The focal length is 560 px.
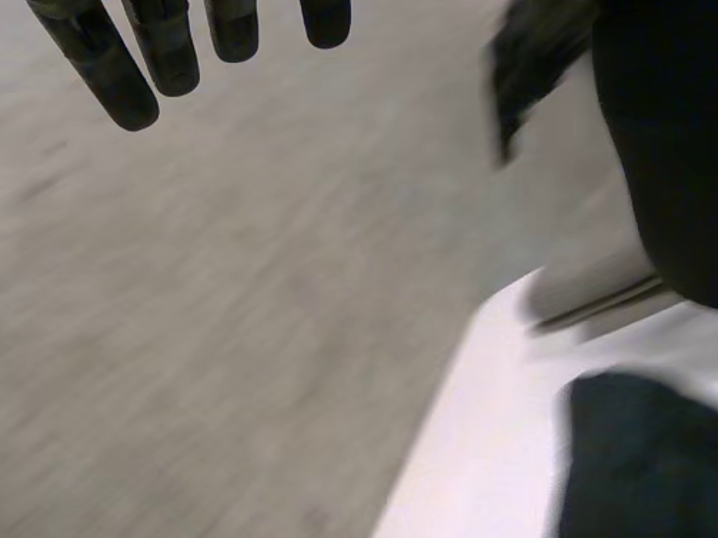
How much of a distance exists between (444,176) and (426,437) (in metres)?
0.504

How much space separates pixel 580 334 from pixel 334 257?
37.4 centimetres

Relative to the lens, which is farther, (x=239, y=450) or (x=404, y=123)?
(x=404, y=123)

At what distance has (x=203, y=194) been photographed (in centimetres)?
76.7

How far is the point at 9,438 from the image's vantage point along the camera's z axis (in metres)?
0.536

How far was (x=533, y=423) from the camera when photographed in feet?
1.822

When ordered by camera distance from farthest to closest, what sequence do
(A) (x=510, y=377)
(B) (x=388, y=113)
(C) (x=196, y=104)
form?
(B) (x=388, y=113) > (C) (x=196, y=104) > (A) (x=510, y=377)

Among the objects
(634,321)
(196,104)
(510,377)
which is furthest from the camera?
(196,104)

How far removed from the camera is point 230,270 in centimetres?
74.2

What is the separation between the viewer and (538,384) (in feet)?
1.968

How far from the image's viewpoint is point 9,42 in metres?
0.700

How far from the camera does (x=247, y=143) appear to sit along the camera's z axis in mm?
846

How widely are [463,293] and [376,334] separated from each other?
205mm

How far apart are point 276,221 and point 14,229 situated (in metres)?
0.333

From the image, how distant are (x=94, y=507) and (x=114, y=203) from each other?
352mm

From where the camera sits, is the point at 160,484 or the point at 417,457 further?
the point at 417,457

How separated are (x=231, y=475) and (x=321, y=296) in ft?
0.896

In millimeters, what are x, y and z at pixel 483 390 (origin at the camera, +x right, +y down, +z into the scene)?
(154, 151, 706)

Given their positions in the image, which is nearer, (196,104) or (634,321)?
(634,321)

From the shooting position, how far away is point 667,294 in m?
0.513

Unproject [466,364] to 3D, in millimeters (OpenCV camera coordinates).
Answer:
(154, 138, 815)

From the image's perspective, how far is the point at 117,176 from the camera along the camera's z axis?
70.8 centimetres

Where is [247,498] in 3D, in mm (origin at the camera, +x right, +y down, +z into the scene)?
(-126, 260, 633)
